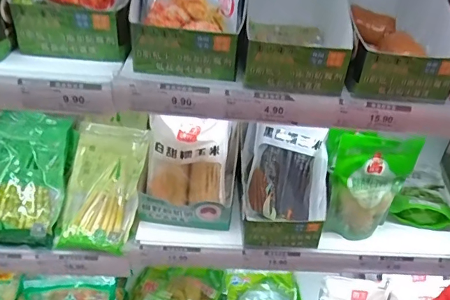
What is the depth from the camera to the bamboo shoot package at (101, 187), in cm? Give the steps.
Opposite edges: (118, 125), (90, 250)
Physical size parallel to the image plane ≈ 22.5 cm
Size in the image = √((118 − 90)² + (250 − 125)²) = 128 px
Focal length ≈ 450 px
Distance = focal length × physical size ÷ size in the image = 450 × 22.5 ÷ 128 = 79.1 cm
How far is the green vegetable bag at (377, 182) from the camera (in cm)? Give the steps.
Opposite edges: (361, 130), (361, 239)
Physical size parallel to the image plane ≈ 18.9 cm
Size in the image = 239 − 130 = 109 px
Distance = focal length × physical size ÷ size in the image = 450 × 18.9 ÷ 109 = 78.0 cm
